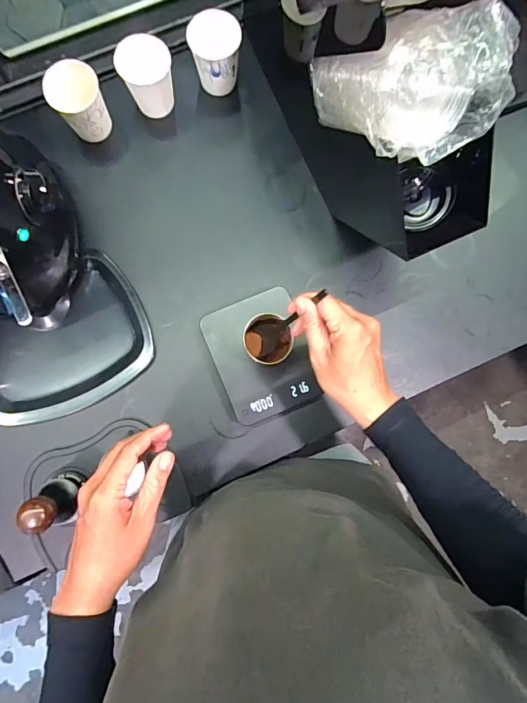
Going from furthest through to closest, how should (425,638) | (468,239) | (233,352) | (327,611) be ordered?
(468,239)
(233,352)
(327,611)
(425,638)

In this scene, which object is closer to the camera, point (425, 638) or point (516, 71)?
point (425, 638)

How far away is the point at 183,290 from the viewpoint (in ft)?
1.86

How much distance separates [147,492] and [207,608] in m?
0.13

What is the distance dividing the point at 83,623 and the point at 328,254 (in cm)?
50.3

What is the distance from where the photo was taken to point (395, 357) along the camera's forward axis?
1.880 ft

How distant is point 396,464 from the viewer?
0.39m

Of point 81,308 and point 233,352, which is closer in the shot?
point 233,352

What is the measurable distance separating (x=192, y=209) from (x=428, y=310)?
36.9cm

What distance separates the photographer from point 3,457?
545mm

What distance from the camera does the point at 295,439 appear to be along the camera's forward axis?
0.55m

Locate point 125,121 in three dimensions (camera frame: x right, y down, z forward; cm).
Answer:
(-20.3, -33.8, 59.2)

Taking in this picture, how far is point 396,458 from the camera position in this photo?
0.39 m

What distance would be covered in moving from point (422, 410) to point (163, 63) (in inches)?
52.62

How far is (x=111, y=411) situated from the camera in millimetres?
552

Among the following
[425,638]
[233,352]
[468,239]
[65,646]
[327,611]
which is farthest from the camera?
[468,239]

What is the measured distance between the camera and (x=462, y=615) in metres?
0.21

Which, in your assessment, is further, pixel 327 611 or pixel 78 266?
pixel 78 266

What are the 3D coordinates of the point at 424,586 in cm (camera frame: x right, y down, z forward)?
(9.5, 13.9, 23.9)

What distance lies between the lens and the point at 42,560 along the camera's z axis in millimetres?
534

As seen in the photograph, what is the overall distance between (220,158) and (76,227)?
8.96 inches

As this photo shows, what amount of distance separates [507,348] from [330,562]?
0.44 metres

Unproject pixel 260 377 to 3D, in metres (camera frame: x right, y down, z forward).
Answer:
(-0.005, 0.034, 0.532)
